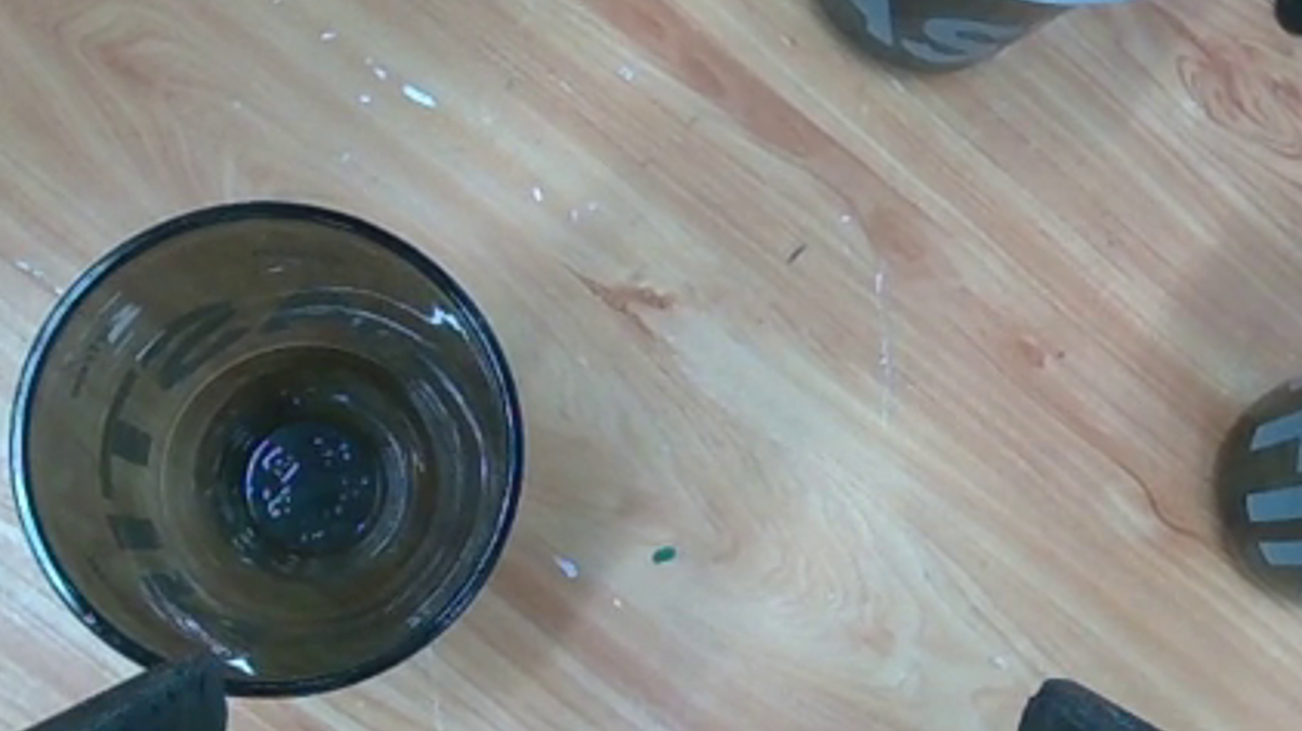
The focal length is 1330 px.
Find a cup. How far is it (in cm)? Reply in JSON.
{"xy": [263, 402], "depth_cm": 31.3}
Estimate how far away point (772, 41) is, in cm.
35.5
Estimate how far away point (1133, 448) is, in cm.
37.0
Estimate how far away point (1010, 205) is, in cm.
36.6
